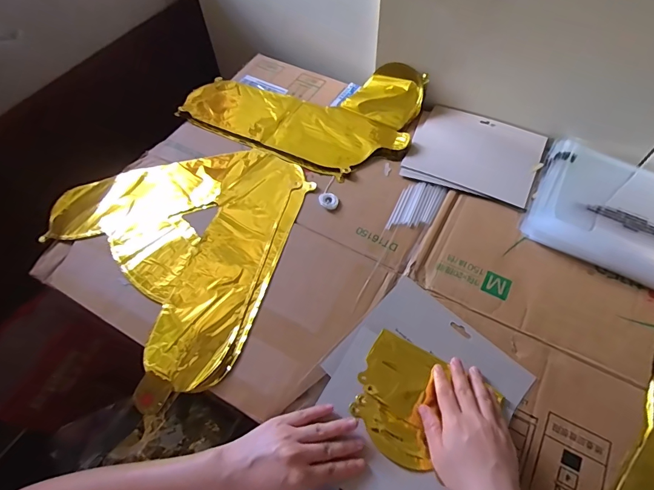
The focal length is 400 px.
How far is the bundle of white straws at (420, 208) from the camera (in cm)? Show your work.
Edge pixels: (385, 228), (446, 189)
Physical span ≈ 10.9 cm
Span in the image = √((446 − 385)² + (228 − 189)²) = 72 px
Depth = focal length × physical span ÷ span in the image = 400 × 10.9 ÷ 72 = 60.6 cm
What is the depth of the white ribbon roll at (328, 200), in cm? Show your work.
Edge pixels: (318, 201), (339, 201)
Physical span ≈ 3.2 cm
Span in the image = 339 − 318 = 21 px
Depth = focal length × physical span ÷ span in the image = 400 × 3.2 ÷ 21 = 61.0 cm
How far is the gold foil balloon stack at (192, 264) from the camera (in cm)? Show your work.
Edge pixels: (280, 157), (174, 391)
Physical span ≈ 37.8 cm
Span in the image = √((280 − 174)² + (391 − 157)²) = 257 px
Depth = focal length × physical span ÷ span in the image = 400 × 37.8 ÷ 257 = 58.8 cm
